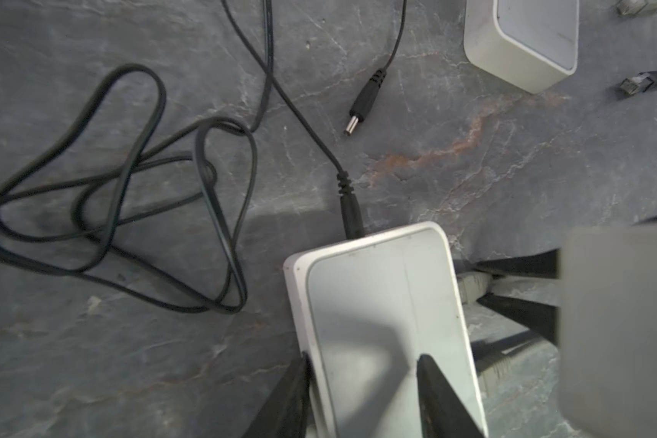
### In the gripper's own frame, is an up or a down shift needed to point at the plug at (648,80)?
up

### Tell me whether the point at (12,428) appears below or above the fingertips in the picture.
below

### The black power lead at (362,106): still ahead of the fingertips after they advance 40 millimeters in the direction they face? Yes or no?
yes

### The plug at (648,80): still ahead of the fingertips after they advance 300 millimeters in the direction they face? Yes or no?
no

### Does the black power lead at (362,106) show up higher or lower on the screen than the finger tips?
higher

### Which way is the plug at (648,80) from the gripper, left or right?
right

